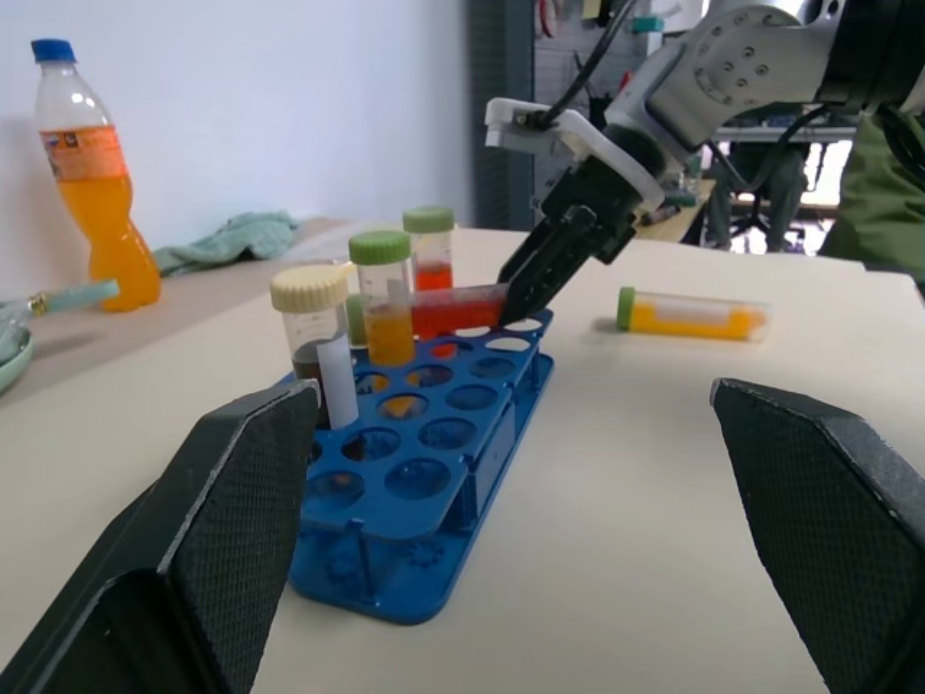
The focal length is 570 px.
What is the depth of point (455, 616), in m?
0.226
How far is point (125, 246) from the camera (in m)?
0.567
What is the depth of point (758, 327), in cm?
44.9
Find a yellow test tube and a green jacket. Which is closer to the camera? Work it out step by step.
Yellow test tube: at (643, 311), depth ~ 46.3 cm
Green jacket: at (878, 230), depth ~ 97.0 cm
Comparison: 46.3 < 97.0
Answer: yellow test tube
